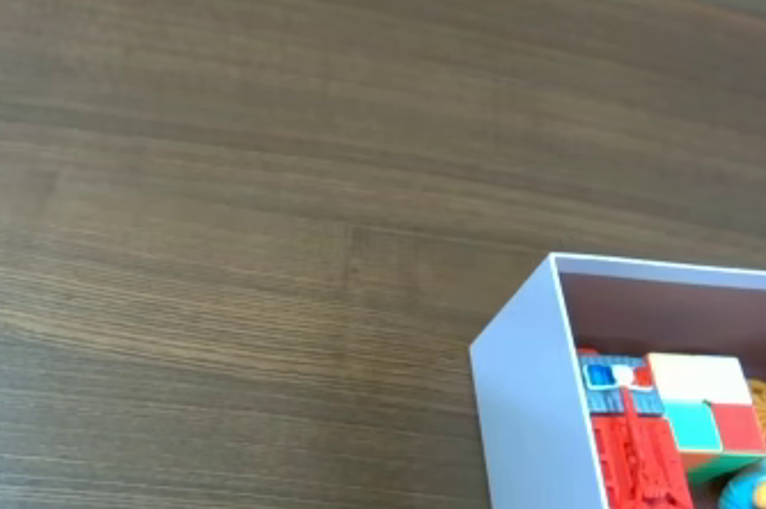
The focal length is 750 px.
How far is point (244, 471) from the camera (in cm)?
34.1
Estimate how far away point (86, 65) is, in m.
0.43
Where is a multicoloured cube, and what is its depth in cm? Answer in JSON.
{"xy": [702, 388], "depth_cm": 34.4}
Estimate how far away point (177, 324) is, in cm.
36.9
